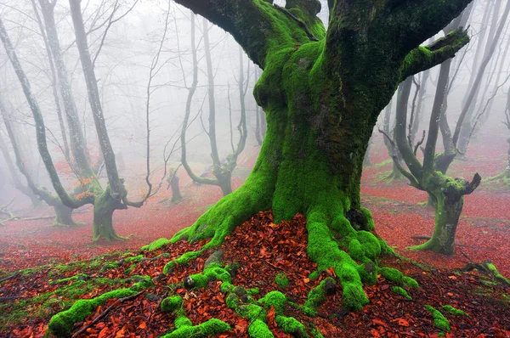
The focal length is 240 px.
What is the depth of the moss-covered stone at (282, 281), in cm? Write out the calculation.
Opposite edges: (276, 275), (287, 286)
Real span ≈ 20.1 cm
Apparent span = √((287 − 276)² + (286 − 275)²) = 16 px
Distance from the camera = focal length × real span / apparent span = 240 × 20.1 / 16 = 301.5 cm
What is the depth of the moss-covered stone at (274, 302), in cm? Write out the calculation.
Opposite edges: (259, 299), (284, 311)
Real span ≈ 31.2 cm
Apparent span = √((284 − 259)² + (311 − 299)²) = 28 px
Distance from the camera = focal length × real span / apparent span = 240 × 31.2 / 28 = 267.4 cm
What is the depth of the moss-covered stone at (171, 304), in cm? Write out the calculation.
Opposite edges: (160, 304), (183, 304)
Real span ≈ 23.8 cm
Apparent span = 183 − 160 = 23 px
Distance from the camera = focal length × real span / apparent span = 240 × 23.8 / 23 = 248.3 cm
